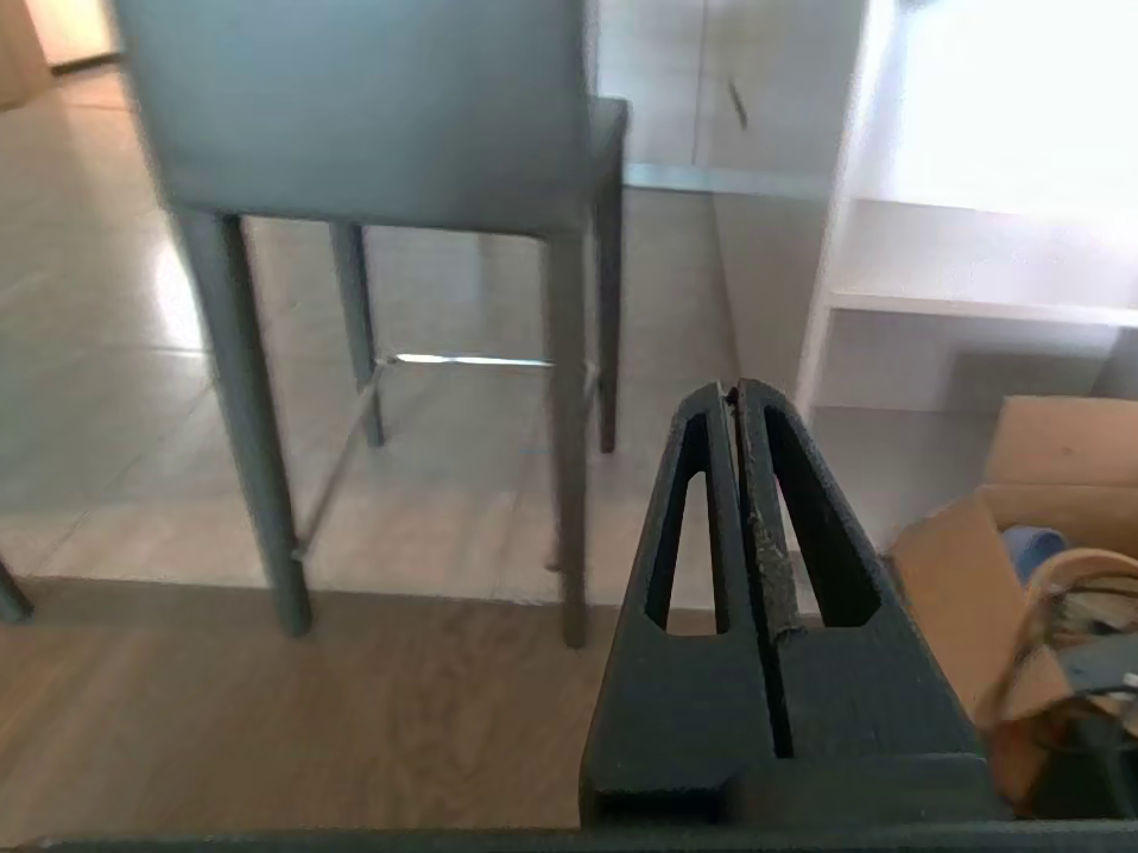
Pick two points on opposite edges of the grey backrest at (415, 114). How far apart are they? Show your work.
Real span ≈ 36.4 cm
Edges: (141, 114), (587, 114)
Span in the image = 587 - 141 = 446 px
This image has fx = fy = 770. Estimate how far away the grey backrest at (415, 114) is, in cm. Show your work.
Distance = focal length · real span / span in the image = 770 · 36.4 / 446 = 62.8 cm
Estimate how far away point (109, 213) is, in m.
2.041
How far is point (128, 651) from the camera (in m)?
0.910
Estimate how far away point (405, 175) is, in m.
0.648
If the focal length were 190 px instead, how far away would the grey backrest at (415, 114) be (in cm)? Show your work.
Distance = focal length · real span / span in the image = 190 · 36.4 / 446 = 15.5 cm
